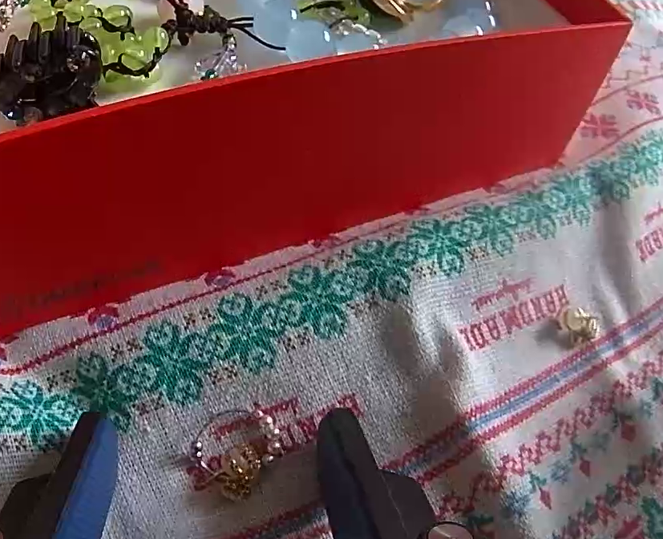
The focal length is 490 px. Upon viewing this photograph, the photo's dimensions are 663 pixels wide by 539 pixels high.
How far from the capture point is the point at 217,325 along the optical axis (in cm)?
12.7

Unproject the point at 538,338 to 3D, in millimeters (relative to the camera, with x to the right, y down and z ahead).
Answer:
(54, 17, 146)

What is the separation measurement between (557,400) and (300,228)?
0.078 metres

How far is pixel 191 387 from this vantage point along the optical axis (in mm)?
122

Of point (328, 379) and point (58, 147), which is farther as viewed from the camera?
point (328, 379)

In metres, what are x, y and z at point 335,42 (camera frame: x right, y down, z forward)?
(0.002, -0.054, 0.135)

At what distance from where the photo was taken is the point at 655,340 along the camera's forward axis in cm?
15.3

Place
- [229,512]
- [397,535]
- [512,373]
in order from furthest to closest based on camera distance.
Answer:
[512,373]
[229,512]
[397,535]

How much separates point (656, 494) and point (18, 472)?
151mm

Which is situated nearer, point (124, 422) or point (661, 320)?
point (124, 422)

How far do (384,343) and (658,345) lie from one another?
0.087m

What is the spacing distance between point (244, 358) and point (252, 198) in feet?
0.113

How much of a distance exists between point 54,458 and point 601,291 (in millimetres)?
147

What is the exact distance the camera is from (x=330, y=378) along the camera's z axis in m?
0.128

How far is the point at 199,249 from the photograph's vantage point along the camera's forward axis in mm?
127

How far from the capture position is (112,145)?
9.1 cm

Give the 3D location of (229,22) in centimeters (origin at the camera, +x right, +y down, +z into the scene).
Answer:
(-2.2, -5.9, 12.9)

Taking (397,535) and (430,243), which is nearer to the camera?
(397,535)

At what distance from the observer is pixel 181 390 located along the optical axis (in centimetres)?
12.2

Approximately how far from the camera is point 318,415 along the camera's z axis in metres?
0.125

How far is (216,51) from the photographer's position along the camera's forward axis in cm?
12.6

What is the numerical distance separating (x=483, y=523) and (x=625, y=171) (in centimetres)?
12.0

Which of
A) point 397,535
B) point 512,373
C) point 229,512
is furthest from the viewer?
point 512,373
